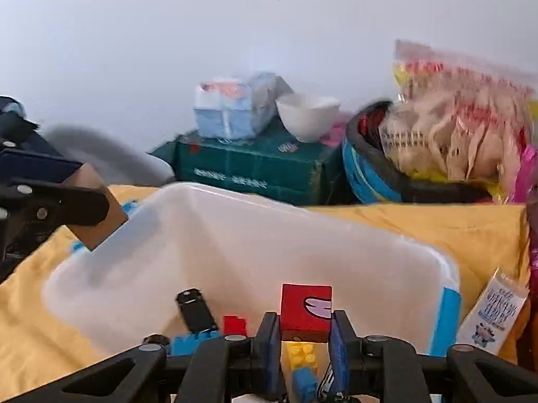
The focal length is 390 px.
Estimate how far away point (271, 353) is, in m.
0.106
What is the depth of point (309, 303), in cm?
14.7
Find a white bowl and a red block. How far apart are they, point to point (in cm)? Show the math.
White bowl: pixel (308, 114), depth: about 56.8 cm
Red block: pixel (305, 313), depth: about 14.4 cm
Difference across the image: about 20.8 cm
Depth difference = 56.8 - 14.4 = 42.4 cm
Total distance = sqrt(difference across the image^2 + depth difference^2) = sqrt(20.8^2 + 42.4^2) = 47.2 cm
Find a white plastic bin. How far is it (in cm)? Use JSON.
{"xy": [361, 245], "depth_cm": 31.0}
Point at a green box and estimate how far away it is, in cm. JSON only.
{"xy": [255, 167], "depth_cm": 57.9}
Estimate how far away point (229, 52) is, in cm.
69.6
